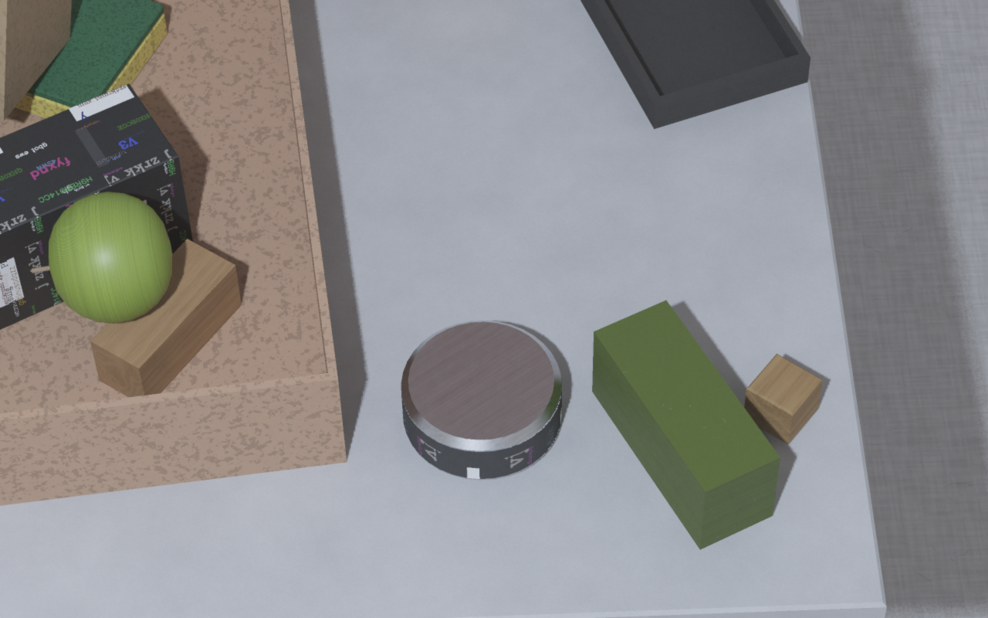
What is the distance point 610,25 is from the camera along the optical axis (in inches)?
60.61

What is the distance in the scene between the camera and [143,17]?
5.053 feet

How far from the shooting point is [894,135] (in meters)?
2.46

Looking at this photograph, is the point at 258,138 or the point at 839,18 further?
the point at 839,18

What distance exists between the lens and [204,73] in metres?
1.55

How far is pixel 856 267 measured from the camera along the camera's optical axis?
2.36 meters

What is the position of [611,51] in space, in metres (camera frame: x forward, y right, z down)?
(1.552, 0.070, -0.154)

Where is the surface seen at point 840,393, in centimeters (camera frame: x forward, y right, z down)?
(140.0, 18.7, 4.6)

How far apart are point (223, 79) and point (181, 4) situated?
0.07 meters

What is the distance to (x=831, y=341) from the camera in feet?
4.66

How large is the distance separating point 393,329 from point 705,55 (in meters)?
0.27

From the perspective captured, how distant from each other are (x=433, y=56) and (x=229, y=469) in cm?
31.9

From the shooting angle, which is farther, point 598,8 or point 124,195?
point 598,8

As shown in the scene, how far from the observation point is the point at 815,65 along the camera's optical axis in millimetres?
2511

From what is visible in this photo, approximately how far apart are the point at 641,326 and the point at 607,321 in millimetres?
72

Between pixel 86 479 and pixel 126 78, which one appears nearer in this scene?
pixel 86 479

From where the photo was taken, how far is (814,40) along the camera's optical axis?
2.53 metres
